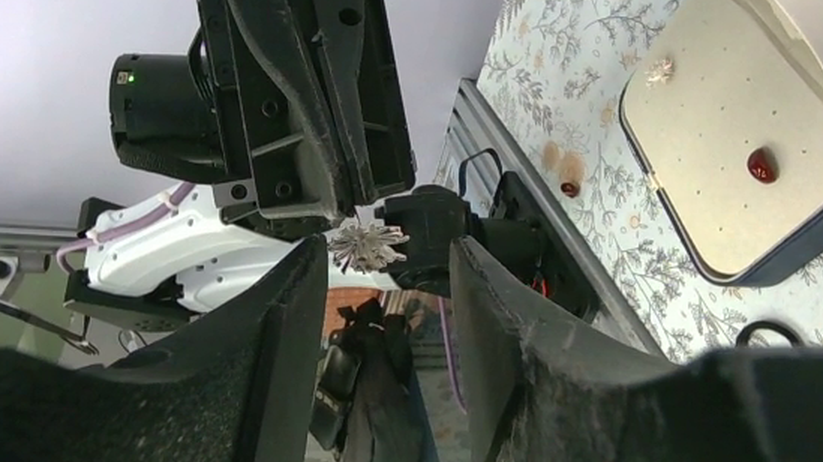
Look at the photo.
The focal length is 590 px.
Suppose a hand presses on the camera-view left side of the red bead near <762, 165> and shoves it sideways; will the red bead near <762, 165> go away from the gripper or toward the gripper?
away from the gripper
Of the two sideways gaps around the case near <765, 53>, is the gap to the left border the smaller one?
no
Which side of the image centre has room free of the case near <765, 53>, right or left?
left
